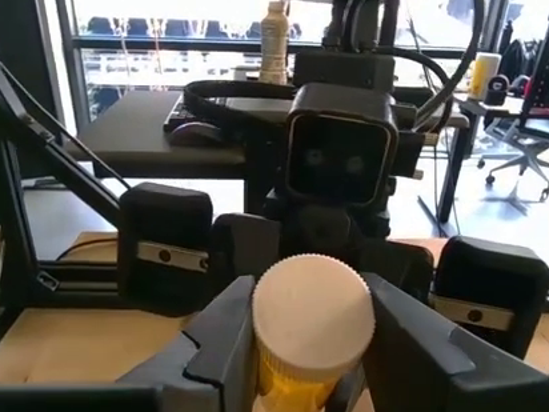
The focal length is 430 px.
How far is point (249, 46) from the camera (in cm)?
331.7
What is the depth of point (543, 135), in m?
3.008
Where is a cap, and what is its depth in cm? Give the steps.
Location: (311, 306)
Opposite edges: (313, 255), (313, 380)
Apparent size = 380 − 255 = 125 px
Actual size ≈ 2.5 cm
Distance = focal length × actual size ÷ apparent size = 430 × 2.5 ÷ 125 = 8.6 cm
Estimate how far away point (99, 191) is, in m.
0.439
